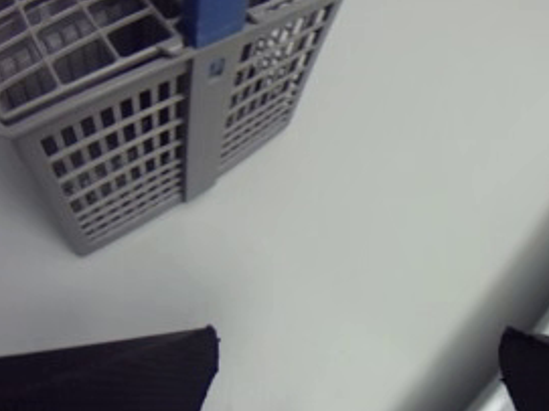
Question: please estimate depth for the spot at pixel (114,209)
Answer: 7.9 inches

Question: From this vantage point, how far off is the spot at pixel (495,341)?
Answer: 9.4 inches

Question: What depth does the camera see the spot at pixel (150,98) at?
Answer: 5.9 inches

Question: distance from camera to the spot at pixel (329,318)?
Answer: 9.1 inches

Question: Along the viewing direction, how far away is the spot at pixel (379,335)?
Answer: 9.1 inches

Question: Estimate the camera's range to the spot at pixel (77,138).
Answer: 5.7 inches

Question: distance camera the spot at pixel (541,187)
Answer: 11.7 inches

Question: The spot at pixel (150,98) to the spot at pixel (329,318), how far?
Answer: 5.6 inches

